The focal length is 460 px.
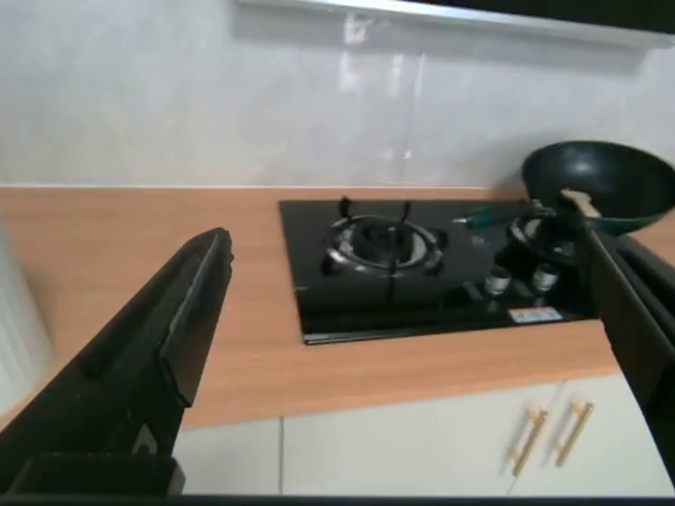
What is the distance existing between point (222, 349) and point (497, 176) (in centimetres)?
82.6

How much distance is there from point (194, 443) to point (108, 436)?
0.54 m

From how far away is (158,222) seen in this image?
32.74 inches

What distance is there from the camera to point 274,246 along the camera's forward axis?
80.4cm

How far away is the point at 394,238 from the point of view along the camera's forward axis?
820 millimetres

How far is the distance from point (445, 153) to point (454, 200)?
12.0 centimetres

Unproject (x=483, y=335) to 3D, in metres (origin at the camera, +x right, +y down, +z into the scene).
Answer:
(0.213, 0.120, 0.655)

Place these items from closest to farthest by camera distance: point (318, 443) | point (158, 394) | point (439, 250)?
point (158, 394) < point (318, 443) < point (439, 250)

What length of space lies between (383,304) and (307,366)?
169 mm

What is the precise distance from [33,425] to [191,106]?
907 mm

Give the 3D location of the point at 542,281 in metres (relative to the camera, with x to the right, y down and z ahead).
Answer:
(0.339, 0.048, 0.735)

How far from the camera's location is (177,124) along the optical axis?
0.91 meters

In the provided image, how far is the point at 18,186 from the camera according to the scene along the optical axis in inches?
35.87

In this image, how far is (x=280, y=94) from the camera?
917 mm

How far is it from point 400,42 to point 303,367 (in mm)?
671

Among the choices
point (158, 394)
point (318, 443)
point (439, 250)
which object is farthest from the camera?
point (439, 250)

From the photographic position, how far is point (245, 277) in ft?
2.35

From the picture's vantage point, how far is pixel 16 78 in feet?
2.69

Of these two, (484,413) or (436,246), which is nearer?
(484,413)

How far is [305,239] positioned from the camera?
0.82 meters

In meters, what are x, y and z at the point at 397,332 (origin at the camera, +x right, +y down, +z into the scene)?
(0.085, 0.112, 0.641)
